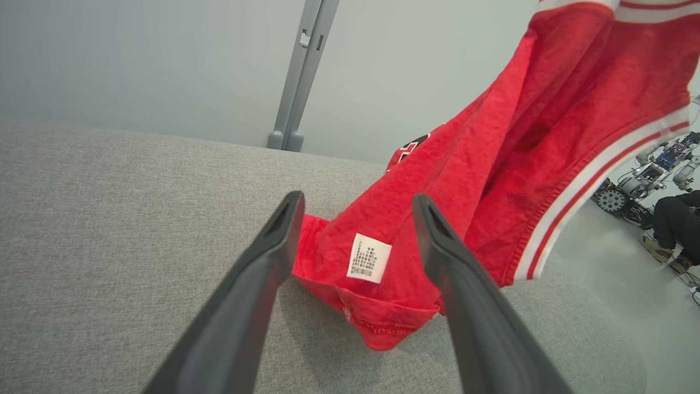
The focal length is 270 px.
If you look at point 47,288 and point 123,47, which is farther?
point 123,47

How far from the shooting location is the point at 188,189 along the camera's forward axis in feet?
0.920

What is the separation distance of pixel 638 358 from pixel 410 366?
428 millimetres

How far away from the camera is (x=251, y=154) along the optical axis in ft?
1.274

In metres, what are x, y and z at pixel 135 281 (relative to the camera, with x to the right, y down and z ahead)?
(-0.157, 0.062, 0.195)

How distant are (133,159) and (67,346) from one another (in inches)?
7.79

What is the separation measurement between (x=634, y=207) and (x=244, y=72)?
3.432 metres

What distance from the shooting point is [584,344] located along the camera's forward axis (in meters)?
0.358

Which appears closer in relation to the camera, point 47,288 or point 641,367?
point 47,288

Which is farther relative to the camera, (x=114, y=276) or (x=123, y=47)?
(x=123, y=47)

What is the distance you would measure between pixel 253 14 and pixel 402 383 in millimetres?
648

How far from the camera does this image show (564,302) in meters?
0.408

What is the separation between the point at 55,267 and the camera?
18.0 centimetres

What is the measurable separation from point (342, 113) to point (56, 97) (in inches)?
24.06

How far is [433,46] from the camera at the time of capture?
72.0cm

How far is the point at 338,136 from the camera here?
2.640 ft

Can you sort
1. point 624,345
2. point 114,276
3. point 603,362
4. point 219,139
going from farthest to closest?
point 219,139
point 624,345
point 603,362
point 114,276

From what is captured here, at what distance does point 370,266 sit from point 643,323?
6.173ft

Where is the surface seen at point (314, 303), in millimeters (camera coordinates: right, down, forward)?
(-31, 91, 238)

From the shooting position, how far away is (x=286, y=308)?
0.739 feet

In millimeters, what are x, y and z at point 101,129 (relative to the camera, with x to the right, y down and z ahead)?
(-303, -81, 316)

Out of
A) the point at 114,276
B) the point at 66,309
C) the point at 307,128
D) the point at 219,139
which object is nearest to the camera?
the point at 66,309

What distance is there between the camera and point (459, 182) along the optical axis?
17.9cm
